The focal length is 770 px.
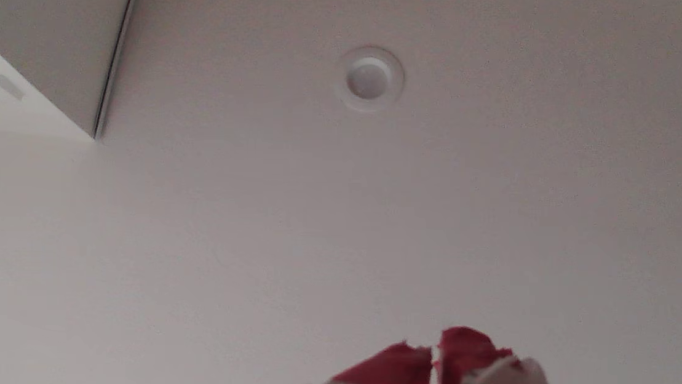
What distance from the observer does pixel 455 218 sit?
0.86 metres

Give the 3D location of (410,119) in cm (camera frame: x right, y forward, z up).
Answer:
(8.1, 89.2, 8.5)

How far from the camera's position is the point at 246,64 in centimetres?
92.1

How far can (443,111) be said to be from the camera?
2.928 ft

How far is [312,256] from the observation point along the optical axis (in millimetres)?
862

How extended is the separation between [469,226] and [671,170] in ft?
0.88

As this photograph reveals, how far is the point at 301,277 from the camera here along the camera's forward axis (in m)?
0.86

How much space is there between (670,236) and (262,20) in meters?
0.57

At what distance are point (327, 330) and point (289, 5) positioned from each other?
1.328 feet

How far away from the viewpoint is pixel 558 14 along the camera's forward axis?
91.6cm

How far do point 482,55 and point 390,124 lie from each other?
14.4 cm

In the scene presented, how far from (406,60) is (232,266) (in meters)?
0.32

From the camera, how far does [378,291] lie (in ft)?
2.78

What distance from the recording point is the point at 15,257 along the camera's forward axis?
88.6 centimetres

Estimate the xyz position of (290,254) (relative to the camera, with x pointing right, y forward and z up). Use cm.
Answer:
(-5.7, 86.4, -7.1)

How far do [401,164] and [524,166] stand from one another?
0.14m

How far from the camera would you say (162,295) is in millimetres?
862

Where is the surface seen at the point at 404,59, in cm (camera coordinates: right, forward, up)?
(7.6, 91.2, 16.1)
